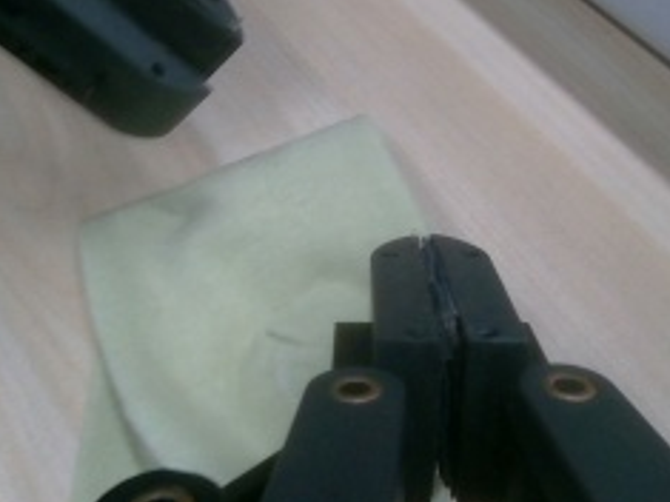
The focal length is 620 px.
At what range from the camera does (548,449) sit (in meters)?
0.060

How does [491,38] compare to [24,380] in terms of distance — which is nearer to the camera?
[24,380]

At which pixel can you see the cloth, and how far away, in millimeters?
(235, 289), 154 millimeters

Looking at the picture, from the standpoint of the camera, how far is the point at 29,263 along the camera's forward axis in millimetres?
165

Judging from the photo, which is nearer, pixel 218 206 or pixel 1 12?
pixel 1 12

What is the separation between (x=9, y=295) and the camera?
0.527 feet

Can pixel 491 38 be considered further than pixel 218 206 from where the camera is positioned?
Yes

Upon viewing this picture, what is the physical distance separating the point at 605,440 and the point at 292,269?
4.03 inches

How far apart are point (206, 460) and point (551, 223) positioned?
0.334ft

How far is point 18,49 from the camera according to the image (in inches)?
4.80

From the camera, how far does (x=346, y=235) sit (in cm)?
15.7

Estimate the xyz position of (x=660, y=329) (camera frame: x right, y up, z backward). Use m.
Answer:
(0.078, -0.019, -0.144)

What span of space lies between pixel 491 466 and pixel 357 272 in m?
0.080

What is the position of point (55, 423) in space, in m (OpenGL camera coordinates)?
(-0.064, -0.039, -0.144)

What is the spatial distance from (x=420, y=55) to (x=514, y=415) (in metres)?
0.145

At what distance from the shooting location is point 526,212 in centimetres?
16.1

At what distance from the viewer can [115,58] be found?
0.405 feet

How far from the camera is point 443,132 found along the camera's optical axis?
0.176 meters
